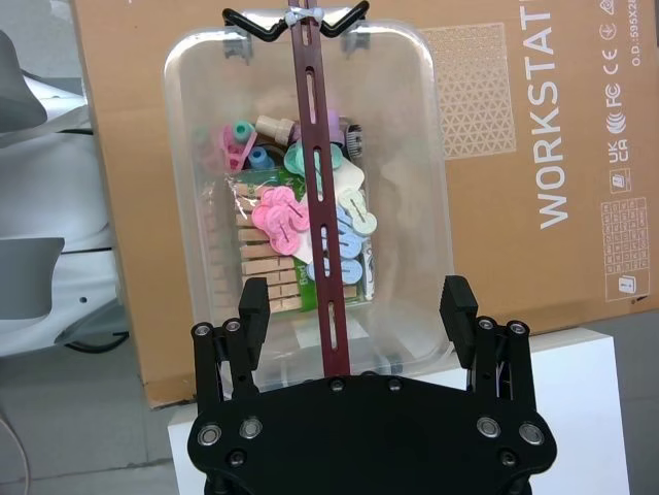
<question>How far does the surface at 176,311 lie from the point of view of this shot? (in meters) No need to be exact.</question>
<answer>It's 0.43 meters away.</answer>
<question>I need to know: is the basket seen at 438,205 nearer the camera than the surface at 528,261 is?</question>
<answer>yep</answer>
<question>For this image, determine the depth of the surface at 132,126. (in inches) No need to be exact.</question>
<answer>Maybe 16 inches.</answer>
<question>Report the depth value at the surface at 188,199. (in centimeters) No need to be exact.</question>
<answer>Depth: 27 centimeters.</answer>
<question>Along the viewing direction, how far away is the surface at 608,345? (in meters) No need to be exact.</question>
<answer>0.47 meters or so.</answer>
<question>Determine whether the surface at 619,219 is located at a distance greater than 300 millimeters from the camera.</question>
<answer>yep</answer>
